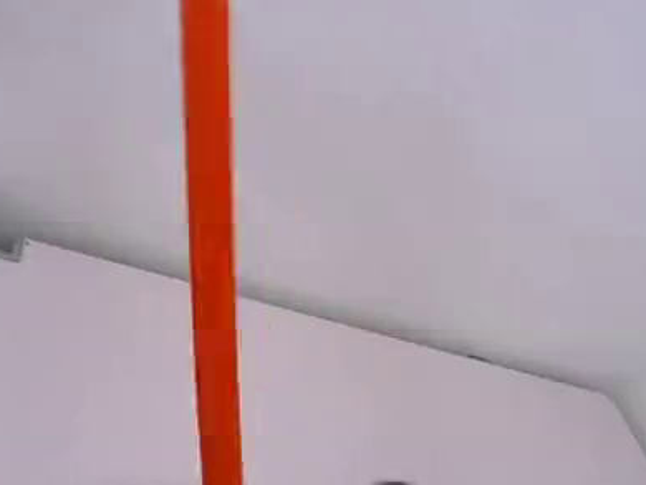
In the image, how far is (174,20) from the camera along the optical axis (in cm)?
46.5

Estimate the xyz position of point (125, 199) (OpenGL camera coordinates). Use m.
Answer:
(-0.170, 0.037, -0.550)

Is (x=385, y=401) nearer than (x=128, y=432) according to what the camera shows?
No

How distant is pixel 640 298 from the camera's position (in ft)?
2.643

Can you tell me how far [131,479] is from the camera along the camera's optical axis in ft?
1.388

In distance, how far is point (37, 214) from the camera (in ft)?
1.771

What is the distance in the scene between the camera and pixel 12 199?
525mm

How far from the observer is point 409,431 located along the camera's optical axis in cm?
61.8

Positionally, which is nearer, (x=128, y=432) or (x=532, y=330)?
(x=128, y=432)

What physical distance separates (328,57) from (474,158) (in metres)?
0.180

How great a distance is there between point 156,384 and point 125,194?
6.55 inches

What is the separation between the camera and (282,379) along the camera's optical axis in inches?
22.65

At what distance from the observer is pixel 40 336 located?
18.39 inches

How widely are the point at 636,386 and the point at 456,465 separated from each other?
0.397m

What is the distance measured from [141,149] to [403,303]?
33.7cm

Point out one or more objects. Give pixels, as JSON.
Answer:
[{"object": "strap", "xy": [211, 260]}]

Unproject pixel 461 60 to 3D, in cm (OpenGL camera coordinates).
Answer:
(11.1, 14.6, -54.4)
